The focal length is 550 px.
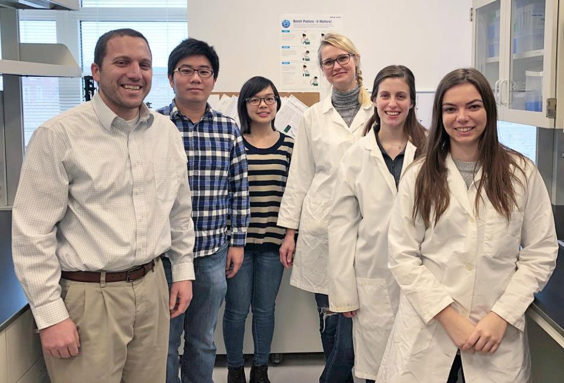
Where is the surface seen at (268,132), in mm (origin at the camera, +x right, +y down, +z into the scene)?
(-61, -269, 2541)

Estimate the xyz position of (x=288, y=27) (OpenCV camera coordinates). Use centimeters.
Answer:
(4, -96, 324)

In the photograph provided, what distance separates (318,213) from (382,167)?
18.1 inches

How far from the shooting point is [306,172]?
7.84 ft

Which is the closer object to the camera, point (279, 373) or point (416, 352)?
point (416, 352)

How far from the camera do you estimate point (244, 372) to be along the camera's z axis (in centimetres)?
264

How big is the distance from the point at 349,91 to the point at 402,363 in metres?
1.14

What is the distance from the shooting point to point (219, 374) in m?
2.88

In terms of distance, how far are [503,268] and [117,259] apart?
1058 mm

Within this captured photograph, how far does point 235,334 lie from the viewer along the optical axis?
8.35 ft

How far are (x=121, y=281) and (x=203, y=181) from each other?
2.02 ft

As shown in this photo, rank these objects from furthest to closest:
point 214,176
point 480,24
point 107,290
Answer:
point 480,24 → point 214,176 → point 107,290

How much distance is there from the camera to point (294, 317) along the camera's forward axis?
9.55ft

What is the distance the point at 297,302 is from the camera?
2.89 metres

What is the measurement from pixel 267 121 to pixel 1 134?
1.30 meters

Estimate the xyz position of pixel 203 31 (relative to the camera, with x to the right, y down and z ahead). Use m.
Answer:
(-0.45, -0.92, 3.21)

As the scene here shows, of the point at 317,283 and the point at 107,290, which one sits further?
the point at 317,283

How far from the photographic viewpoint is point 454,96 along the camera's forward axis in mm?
1562

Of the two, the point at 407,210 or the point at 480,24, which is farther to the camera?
the point at 480,24

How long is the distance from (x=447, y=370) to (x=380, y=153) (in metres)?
0.75

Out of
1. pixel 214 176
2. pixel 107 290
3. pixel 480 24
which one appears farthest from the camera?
pixel 480 24

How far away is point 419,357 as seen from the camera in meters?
1.60

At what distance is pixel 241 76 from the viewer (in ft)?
10.7
